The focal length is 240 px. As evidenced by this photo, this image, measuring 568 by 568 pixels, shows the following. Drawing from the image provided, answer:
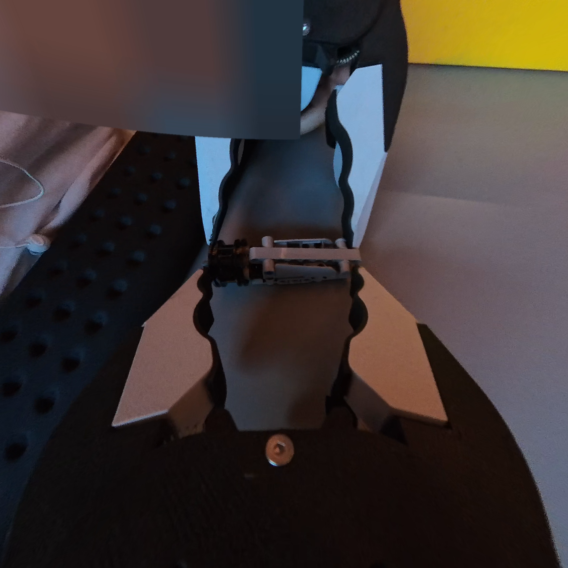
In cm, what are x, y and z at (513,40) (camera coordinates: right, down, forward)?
(19.6, -20.7, 20.3)

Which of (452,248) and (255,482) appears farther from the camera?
(452,248)

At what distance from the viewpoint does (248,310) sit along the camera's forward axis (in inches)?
6.22

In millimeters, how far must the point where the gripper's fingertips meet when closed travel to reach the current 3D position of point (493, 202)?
163

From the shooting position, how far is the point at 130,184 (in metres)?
0.177

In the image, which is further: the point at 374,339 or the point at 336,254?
the point at 336,254

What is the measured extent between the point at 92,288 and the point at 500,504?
0.194m

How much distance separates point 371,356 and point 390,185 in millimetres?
160

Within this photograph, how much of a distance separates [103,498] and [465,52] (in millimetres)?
365

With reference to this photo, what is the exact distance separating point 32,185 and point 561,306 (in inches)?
13.95

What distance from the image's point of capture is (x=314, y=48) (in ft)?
0.396

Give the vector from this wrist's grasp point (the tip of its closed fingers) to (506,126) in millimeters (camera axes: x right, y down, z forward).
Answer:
(188, -119, 47)

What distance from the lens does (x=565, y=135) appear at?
0.192 m

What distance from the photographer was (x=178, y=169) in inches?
7.06

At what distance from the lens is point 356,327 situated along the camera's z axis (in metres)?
0.102

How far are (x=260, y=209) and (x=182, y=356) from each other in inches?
5.46

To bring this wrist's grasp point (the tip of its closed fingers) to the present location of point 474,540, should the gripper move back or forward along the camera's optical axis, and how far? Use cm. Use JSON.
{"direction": "back", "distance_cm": 11.4}

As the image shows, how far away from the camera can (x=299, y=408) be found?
0.442 ft

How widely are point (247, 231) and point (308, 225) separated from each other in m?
0.046

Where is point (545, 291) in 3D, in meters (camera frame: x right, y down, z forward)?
(0.163, 0.005, 0.149)

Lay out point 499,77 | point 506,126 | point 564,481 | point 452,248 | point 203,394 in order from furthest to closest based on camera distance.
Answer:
point 499,77
point 506,126
point 452,248
point 564,481
point 203,394

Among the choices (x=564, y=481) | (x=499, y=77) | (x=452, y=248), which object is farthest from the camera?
(x=499, y=77)

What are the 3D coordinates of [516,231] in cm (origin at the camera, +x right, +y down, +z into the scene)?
(16.1, -3.7, 16.5)

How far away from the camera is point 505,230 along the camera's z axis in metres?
0.166

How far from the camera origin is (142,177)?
0.585 ft

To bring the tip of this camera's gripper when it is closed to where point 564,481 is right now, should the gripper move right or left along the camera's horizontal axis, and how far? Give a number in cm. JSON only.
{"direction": "right", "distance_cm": 13.7}
